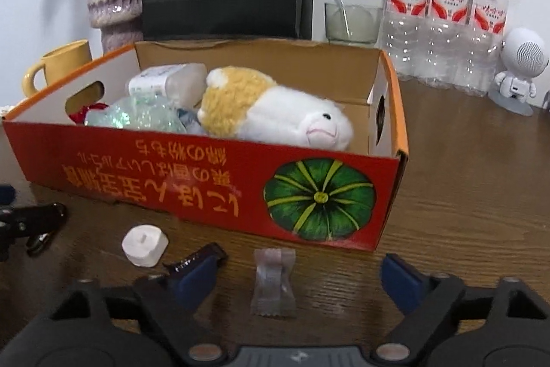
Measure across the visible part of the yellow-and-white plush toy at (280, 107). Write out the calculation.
True size: about 10.8 cm
Edges: (202, 99), (344, 115)
Size in pixels = sqrt((344 - 202)^2 + (115 - 99)^2) = 143 px
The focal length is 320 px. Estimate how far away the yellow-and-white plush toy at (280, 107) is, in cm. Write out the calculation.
Depth = focal length * true size / size in pixels = 320 * 10.8 / 143 = 24.2 cm
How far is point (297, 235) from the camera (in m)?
0.189
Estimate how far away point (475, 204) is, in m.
0.231
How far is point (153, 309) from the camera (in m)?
0.070
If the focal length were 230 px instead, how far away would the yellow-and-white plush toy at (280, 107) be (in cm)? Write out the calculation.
Depth = focal length * true size / size in pixels = 230 * 10.8 / 143 = 17.4 cm
